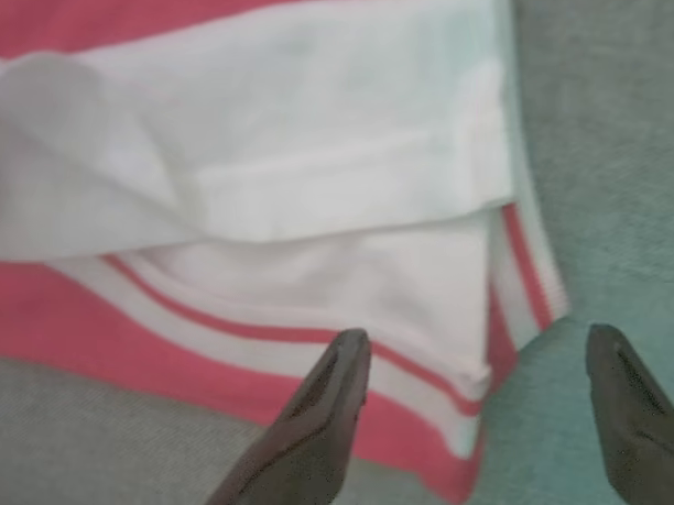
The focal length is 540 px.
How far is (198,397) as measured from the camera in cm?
14.1

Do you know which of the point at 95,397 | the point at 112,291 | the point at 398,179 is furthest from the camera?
the point at 95,397

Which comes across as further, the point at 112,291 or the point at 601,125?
the point at 112,291

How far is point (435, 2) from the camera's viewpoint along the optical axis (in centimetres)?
10.0

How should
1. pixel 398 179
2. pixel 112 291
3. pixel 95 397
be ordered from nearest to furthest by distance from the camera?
pixel 398 179
pixel 112 291
pixel 95 397

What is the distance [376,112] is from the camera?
10.7cm

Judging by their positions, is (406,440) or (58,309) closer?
(406,440)

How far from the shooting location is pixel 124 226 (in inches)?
4.82

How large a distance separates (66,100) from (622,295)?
11.5 cm

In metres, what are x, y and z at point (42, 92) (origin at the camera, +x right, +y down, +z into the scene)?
(-0.051, -0.028, 0.112)

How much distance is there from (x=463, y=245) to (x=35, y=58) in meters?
0.081

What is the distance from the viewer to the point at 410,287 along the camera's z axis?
0.106m

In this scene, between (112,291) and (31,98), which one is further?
(112,291)

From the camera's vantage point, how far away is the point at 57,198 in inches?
4.78

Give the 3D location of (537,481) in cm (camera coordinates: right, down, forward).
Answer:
(4.7, 5.5, 12.0)

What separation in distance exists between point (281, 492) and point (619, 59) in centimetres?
10.3

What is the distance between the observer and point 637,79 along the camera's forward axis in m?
0.105

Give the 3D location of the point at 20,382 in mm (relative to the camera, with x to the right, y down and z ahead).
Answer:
(-87, 37, 172)

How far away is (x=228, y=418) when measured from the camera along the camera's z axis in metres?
0.149

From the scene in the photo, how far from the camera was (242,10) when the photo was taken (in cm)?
11.6

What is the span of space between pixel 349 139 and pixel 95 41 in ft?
0.205

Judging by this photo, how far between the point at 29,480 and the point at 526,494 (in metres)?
0.147

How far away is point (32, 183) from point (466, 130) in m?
0.083
